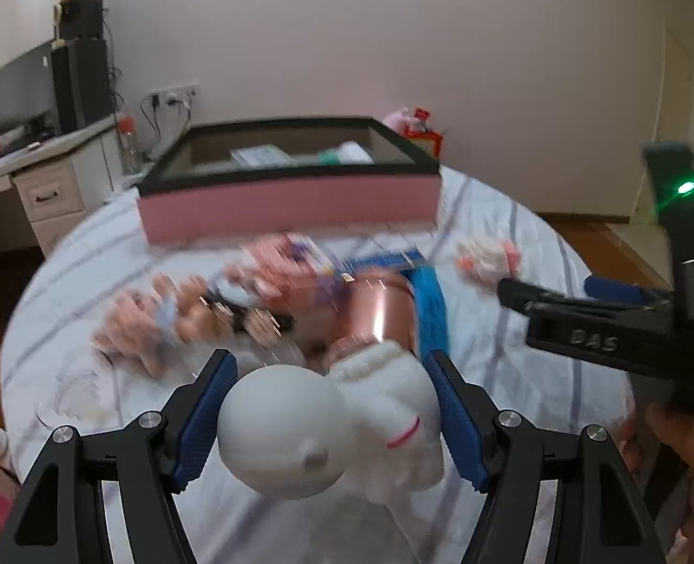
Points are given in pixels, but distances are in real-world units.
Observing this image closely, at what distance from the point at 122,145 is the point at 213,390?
1.454 metres

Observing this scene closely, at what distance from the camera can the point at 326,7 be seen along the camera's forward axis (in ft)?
3.341

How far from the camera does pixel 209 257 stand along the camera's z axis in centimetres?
24.2

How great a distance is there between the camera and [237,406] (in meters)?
0.083

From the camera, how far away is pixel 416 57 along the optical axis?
1.234 m

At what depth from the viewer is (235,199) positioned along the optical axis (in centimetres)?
25.7

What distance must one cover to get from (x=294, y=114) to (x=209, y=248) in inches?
50.04

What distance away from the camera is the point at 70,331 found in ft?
0.531

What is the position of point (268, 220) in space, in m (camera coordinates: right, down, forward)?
(-0.068, -0.053, 0.276)

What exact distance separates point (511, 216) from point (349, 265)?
0.219 m

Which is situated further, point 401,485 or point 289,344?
point 289,344

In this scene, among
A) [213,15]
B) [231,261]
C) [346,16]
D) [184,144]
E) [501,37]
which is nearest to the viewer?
[231,261]

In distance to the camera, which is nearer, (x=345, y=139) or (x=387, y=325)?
(x=387, y=325)

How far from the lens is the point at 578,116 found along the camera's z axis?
1.543 m

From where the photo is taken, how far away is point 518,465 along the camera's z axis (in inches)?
2.24

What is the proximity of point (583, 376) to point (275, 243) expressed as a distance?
207 mm

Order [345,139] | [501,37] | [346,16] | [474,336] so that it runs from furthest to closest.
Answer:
[501,37] > [346,16] > [345,139] > [474,336]

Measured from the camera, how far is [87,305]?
0.602ft

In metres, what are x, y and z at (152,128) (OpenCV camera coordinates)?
(-0.861, -0.683, 1.149)

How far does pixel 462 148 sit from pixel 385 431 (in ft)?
5.812

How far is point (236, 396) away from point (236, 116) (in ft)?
4.769

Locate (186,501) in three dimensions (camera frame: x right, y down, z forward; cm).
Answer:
(-6.5, 9.4, 10.2)

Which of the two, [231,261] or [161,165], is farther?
[161,165]
